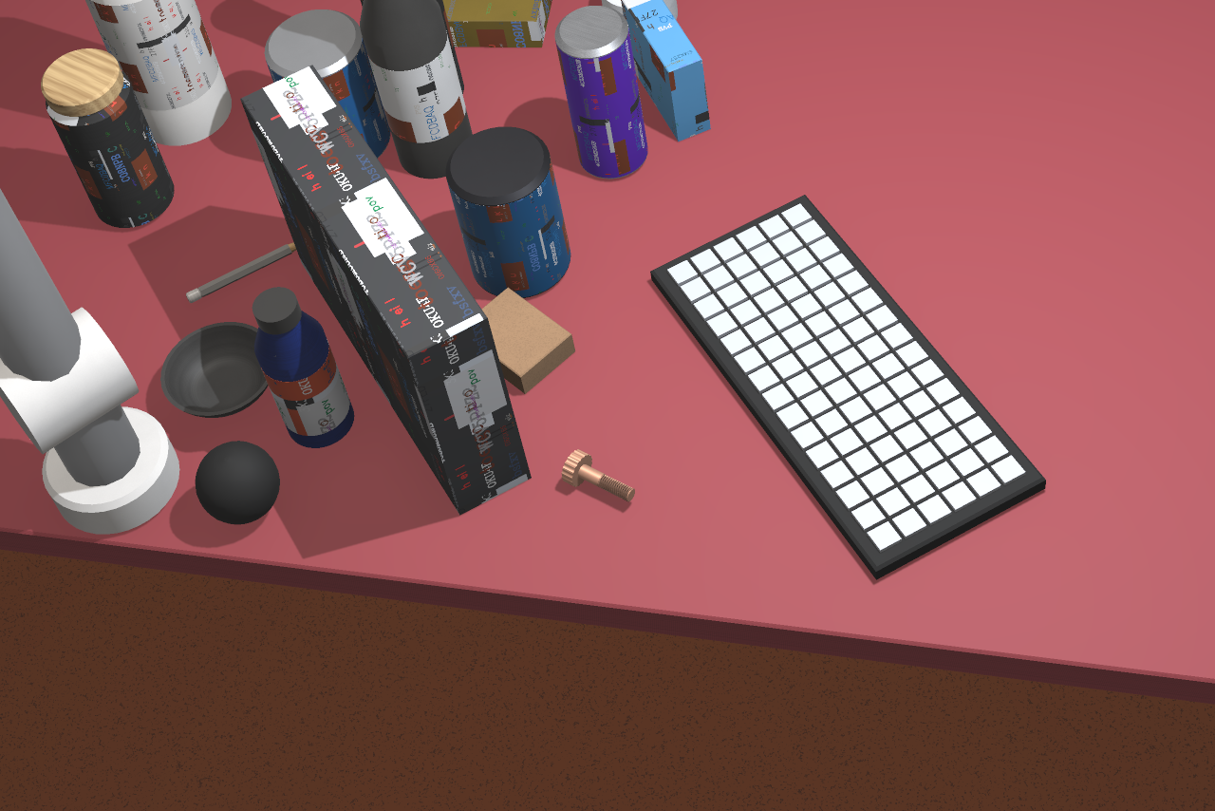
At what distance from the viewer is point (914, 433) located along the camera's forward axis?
1.40 metres

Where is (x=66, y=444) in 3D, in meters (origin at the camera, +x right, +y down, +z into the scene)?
(-0.358, 0.026, 1.402)

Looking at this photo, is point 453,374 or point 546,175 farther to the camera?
point 546,175

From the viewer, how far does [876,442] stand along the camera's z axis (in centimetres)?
140.3

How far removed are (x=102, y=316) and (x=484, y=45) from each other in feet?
1.23

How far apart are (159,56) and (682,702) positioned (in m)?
0.91

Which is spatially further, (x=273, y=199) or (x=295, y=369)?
(x=273, y=199)

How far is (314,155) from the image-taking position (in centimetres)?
140.3

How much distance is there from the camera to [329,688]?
224.3 cm

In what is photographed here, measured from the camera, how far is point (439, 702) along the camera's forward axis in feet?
7.27

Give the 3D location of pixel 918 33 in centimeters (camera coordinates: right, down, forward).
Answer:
(24.2, -28.9, 164.7)

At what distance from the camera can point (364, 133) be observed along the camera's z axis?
1.61 m

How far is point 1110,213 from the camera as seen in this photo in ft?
4.97

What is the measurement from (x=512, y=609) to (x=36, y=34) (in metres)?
0.71

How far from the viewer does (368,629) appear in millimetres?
2281

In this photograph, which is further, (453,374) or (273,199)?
(273,199)

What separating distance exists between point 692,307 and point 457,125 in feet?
0.80
